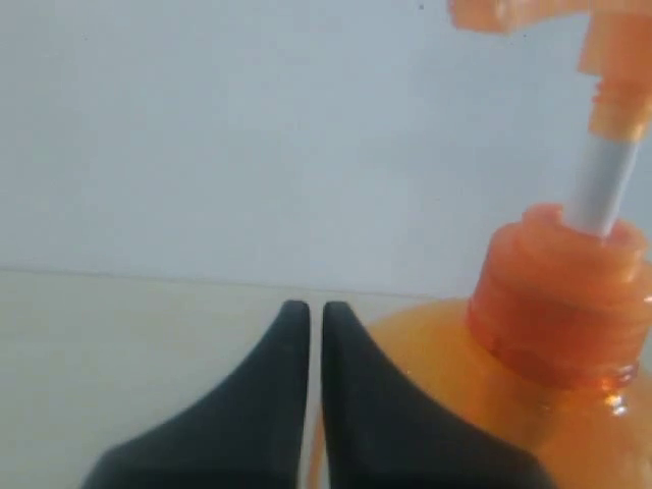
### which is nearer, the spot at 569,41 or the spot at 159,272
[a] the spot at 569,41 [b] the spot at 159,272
a

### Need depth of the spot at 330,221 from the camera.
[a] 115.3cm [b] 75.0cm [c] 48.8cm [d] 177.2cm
c

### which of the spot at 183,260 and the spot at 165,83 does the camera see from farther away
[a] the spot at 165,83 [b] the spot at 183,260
b

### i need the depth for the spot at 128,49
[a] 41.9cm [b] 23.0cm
a

